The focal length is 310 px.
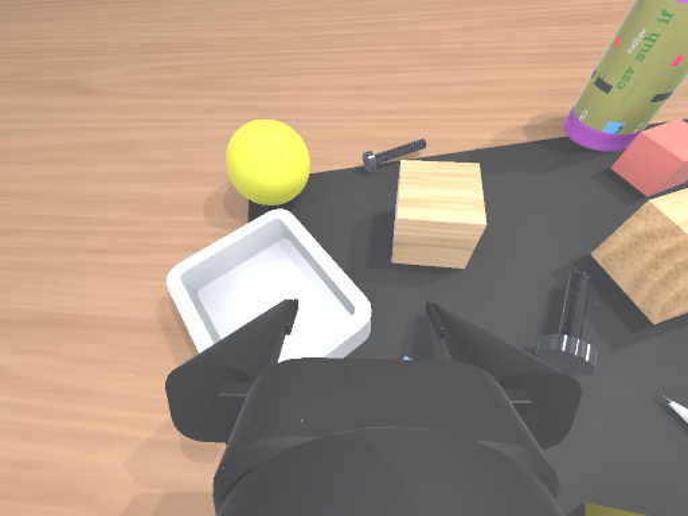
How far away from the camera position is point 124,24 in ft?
1.439

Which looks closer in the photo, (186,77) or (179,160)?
(179,160)

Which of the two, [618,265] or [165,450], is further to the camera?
[618,265]

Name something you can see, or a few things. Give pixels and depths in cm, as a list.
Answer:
- bolt (570, 324): 15.7 cm
- ball (268, 161): 19.1 cm
- cube (438, 214): 16.3 cm
- tray (265, 280): 19.8 cm
- bottle (633, 77): 20.0 cm

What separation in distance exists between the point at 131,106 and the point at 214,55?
0.116m

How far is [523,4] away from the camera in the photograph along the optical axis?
0.386 meters

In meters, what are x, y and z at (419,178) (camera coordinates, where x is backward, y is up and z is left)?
(-0.178, 0.045, -0.043)

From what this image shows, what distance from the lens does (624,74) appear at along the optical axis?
0.203m

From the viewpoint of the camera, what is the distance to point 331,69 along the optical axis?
1.102 feet

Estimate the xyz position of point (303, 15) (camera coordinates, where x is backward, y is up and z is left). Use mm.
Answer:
(-414, 320, 54)

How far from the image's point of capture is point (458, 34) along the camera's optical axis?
1.173 feet

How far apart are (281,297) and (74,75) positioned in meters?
0.407

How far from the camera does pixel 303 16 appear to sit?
1.352 feet

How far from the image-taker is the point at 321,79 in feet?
1.069

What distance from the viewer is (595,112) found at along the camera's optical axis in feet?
0.745

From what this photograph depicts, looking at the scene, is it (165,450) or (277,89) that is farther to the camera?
(277,89)

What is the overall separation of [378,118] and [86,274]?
25.7 centimetres

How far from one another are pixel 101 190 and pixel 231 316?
17.7 centimetres
